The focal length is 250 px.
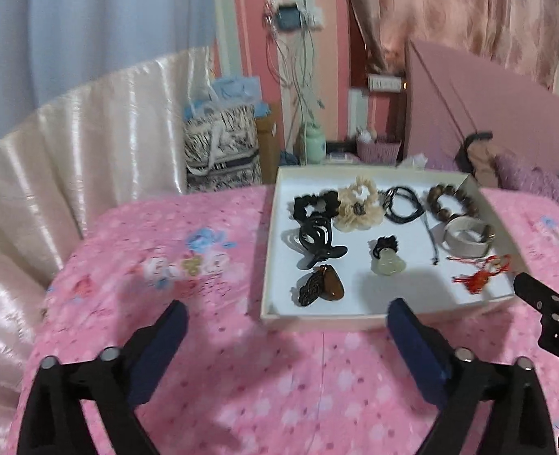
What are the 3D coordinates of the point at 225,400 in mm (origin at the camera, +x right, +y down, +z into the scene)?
(-47, 147, 175)

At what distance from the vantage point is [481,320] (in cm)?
19.4

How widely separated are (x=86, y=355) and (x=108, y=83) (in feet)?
1.418

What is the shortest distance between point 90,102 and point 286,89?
81.9 centimetres

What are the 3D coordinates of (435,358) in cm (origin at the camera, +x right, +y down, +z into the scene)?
(5.1, 4.3, 6.3)

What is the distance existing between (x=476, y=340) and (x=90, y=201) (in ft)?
2.021

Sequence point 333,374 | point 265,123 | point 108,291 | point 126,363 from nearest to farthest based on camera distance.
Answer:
point 126,363 → point 333,374 → point 108,291 → point 265,123

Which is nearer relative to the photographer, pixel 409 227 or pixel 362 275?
pixel 362 275

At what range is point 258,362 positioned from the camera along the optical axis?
0.660 feet

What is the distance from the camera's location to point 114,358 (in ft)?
0.202

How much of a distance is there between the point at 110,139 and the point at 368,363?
21.19 inches

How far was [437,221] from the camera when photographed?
0.306 metres

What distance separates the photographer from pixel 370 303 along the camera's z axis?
0.234 metres

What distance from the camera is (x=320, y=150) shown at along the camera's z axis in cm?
102.0

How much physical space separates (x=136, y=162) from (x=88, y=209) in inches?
6.19

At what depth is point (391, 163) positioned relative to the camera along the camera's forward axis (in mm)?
992

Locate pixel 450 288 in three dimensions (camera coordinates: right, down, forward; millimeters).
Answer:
(193, 68, 231)

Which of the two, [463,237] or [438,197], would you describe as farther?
[438,197]

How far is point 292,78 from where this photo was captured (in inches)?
35.55

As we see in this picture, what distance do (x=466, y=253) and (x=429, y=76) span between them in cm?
89.0

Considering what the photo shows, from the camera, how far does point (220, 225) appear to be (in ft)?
1.039

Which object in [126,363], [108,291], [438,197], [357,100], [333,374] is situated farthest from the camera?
[357,100]

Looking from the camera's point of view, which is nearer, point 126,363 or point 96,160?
point 126,363
